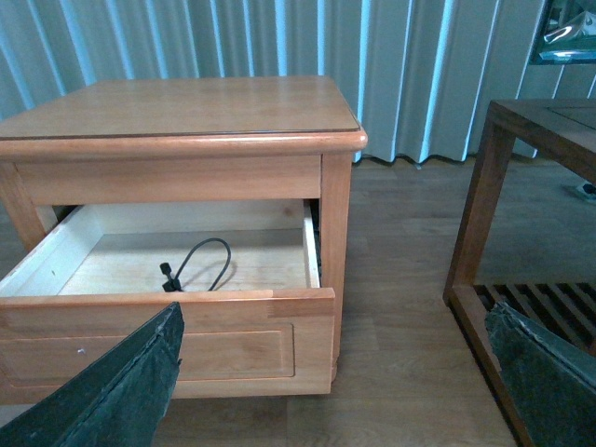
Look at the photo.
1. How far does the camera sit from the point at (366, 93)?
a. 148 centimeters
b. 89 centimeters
a
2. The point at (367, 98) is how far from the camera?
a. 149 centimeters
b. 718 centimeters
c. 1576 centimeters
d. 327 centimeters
a
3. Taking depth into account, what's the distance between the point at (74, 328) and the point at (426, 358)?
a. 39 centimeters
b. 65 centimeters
b
